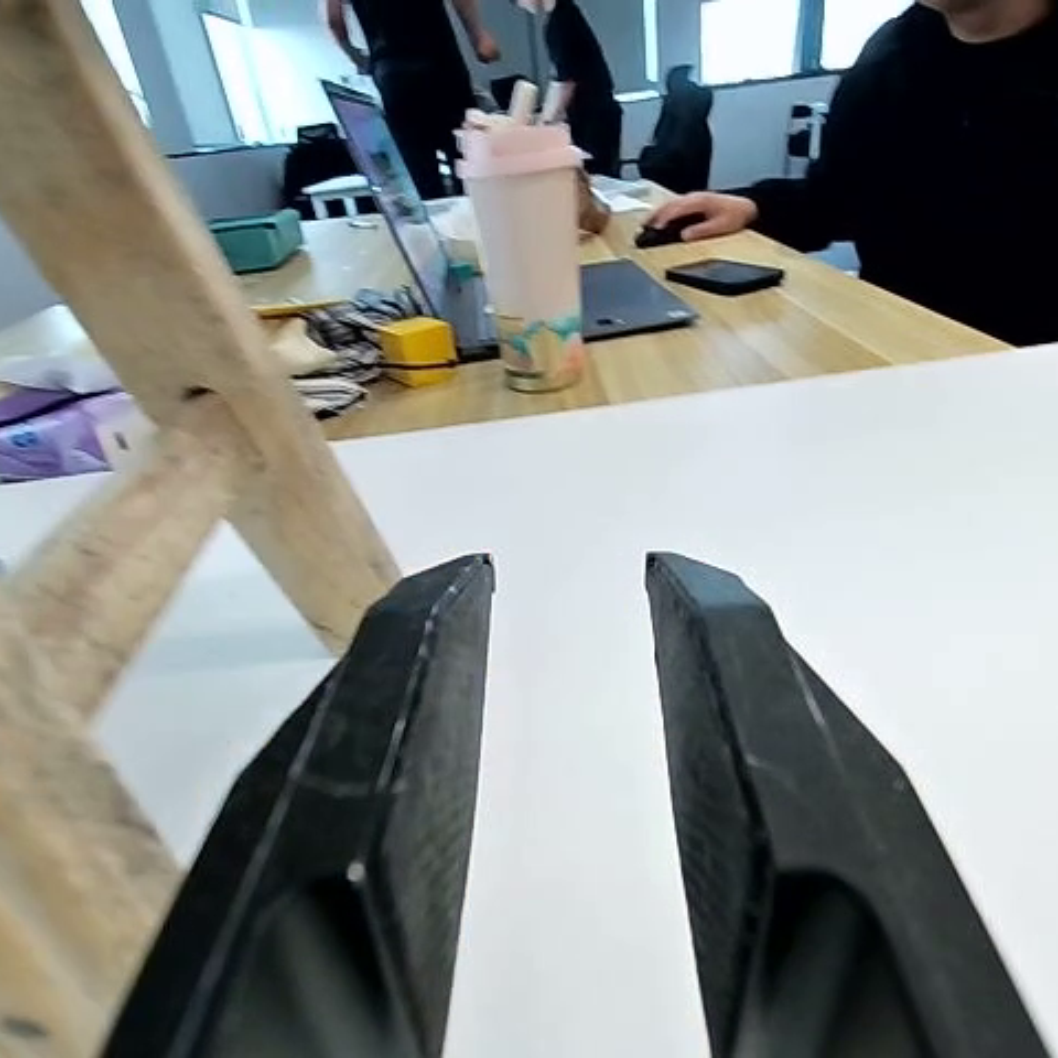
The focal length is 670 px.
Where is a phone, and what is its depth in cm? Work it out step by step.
Position in the image: (717, 276)
Endpoints: (669, 269), (778, 285)
Size in the image = √((778 - 669)² + (285 - 269)²) = 110 px
Physical size ≈ 13.1 cm
Distance from the camera = focal length × physical size / size in the image = 670 × 13.1 / 110 = 79.8 cm
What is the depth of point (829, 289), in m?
0.777
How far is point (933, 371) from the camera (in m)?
0.462
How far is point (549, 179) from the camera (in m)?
0.463
